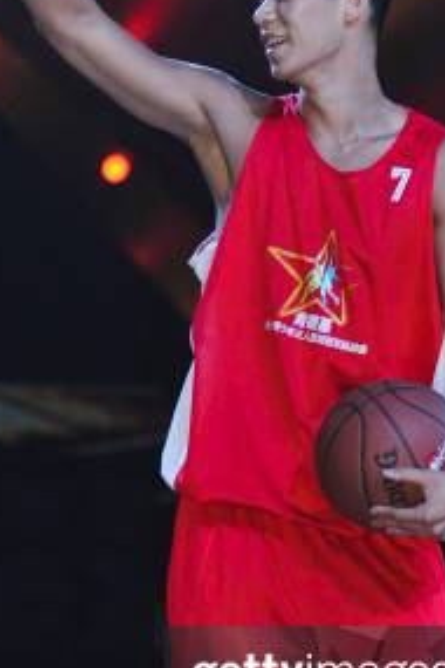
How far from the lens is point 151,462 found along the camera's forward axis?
13.1 metres

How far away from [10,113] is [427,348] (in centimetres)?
776

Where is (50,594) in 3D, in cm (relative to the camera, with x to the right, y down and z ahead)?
(-77, 115, 1320)

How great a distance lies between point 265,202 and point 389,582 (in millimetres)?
682

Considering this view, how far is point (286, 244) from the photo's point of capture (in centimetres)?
500

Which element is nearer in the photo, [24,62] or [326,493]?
[326,493]

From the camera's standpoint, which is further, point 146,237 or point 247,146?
point 146,237

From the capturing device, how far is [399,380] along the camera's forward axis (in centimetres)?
496

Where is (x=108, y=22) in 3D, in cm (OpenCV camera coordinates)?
(-19, -53, 509)

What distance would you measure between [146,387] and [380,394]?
805cm

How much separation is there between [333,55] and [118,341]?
772cm

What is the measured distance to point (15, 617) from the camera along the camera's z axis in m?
13.3

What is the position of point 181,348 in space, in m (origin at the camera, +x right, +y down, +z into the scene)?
(-0.18, 0.06, 12.96)

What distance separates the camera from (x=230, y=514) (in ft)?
16.5

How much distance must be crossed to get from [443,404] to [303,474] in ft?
0.87

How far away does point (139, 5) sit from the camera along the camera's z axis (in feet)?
41.8

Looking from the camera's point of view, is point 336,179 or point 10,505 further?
point 10,505

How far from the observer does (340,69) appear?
5.21 meters

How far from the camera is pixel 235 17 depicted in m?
12.8

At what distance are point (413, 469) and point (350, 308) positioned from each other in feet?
1.08

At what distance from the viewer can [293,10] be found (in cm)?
517
